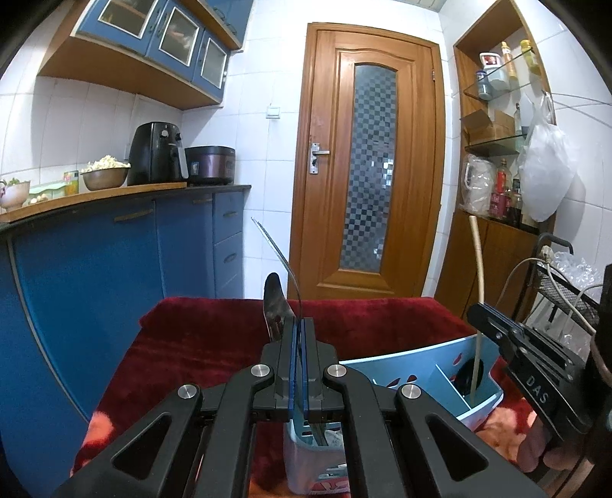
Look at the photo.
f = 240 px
I want to know how far the air fryer @ column 155, row 153 is from the camera.
A. 156.5 centimetres B. 34.8 centimetres C. 73.8 centimetres
Answer:
C.
How much distance separates the camera from the wooden chopstick @ column 480, row 284?
A. 84.8 centimetres B. 16.3 centimetres C. 28.2 centimetres D. 48.9 centimetres
Answer:
B.
What's farther from the viewpoint: the wooden door @ column 370, row 184 or the black utensil @ column 464, row 379?
A. the black utensil B. the wooden door
Answer:
B.
How far away from the viewer does the rice cooker @ column 210, row 163 sit?
A. 152.5 centimetres B. 72.7 centimetres C. 105.3 centimetres
Answer:
C.
Please compare the point at column 273, row 126 and the light blue utensil caddy @ column 401, row 360 and say which is nearer to the camera.
A. the point at column 273, row 126 B. the light blue utensil caddy @ column 401, row 360
Answer:
B.
